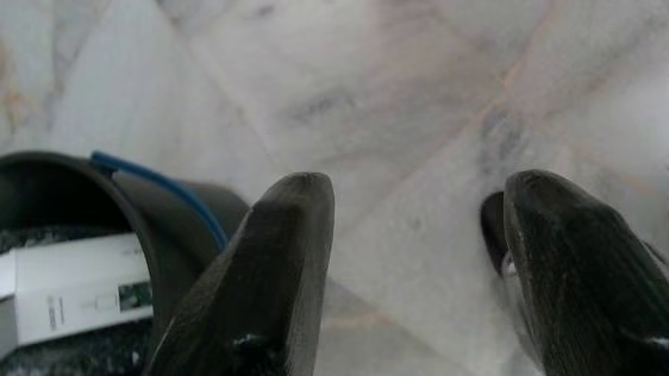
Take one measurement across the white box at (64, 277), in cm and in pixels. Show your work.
True span ≈ 10.5 cm
Edges: (55, 244), (79, 332)
Span in the image = sqrt((79 - 55)^2 + (332 - 244)^2) = 91 px
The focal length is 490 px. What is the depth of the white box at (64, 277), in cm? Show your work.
Depth = focal length * true span / span in the image = 490 * 10.5 / 91 = 56.5 cm
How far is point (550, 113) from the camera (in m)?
0.622
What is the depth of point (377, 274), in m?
0.658
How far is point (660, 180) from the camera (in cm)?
59.5
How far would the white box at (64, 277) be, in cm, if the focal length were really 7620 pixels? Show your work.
Depth = focal length * true span / span in the image = 7620 * 10.5 / 91 = 879.2 cm
